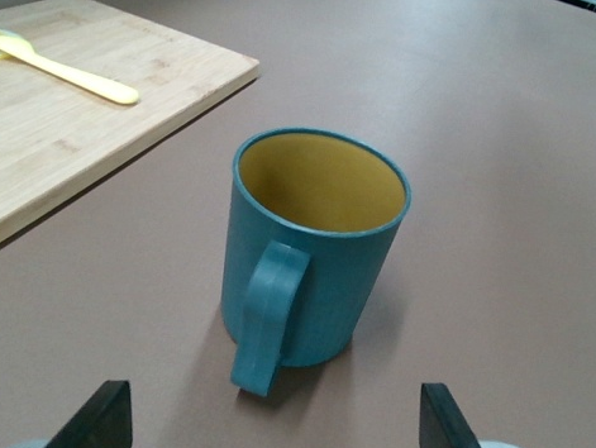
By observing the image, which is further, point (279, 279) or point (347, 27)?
point (347, 27)

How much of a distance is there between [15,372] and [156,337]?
0.204 feet

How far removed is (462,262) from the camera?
341 mm

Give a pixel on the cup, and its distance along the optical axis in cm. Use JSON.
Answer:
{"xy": [311, 252], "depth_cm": 19.5}

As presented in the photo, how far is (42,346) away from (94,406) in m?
0.122

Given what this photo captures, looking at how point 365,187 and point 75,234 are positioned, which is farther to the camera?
point 75,234

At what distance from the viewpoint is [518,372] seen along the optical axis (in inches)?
10.90

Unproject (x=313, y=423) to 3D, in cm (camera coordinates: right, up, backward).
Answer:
(0.7, -9.3, -23.2)

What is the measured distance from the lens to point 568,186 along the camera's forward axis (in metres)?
0.457

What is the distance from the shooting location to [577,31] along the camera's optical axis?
0.976m

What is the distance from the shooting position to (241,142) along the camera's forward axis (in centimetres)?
40.5

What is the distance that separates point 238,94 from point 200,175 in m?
0.141

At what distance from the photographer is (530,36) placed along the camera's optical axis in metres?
0.864

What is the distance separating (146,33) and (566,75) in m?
0.612

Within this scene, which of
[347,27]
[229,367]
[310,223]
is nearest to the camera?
[229,367]

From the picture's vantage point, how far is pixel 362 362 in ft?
0.862

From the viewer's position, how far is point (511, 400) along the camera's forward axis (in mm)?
262

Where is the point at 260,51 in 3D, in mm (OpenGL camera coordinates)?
(-44, 199, -558)
